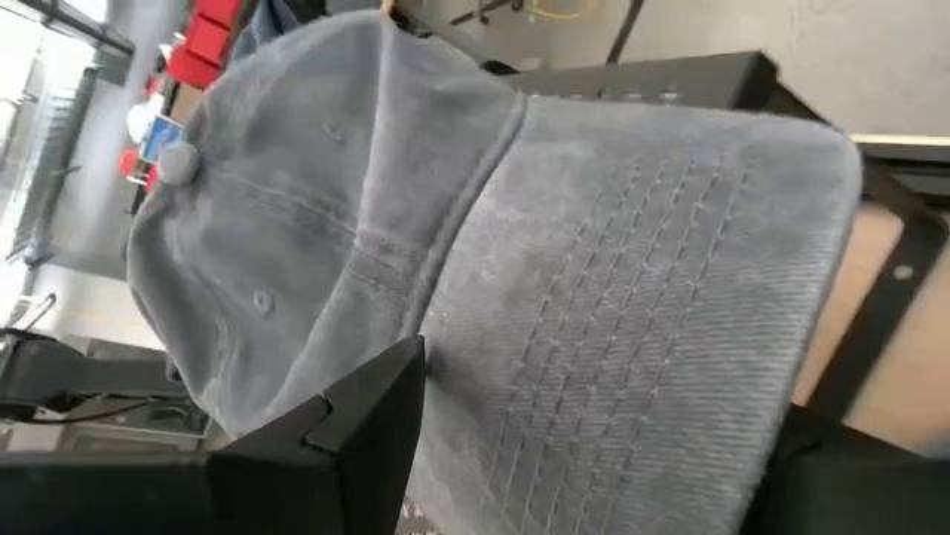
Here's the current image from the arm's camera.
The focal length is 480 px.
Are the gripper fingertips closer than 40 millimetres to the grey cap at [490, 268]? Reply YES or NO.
YES
